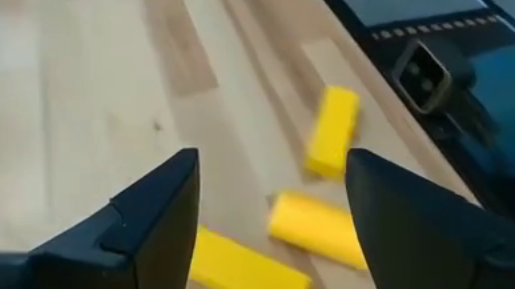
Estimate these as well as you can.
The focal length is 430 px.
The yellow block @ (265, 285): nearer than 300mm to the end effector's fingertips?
yes

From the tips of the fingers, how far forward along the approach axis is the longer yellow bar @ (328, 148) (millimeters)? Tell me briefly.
168mm from the fingertips.

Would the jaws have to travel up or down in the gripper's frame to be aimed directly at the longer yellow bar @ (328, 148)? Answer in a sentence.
Go down.

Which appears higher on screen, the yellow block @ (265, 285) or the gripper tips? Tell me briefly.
The gripper tips are higher in the frame.

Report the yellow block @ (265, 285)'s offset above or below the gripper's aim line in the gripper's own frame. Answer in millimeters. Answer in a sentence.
It's 116mm down in the gripper's frame.

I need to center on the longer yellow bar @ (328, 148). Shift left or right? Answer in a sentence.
I'm going with right.

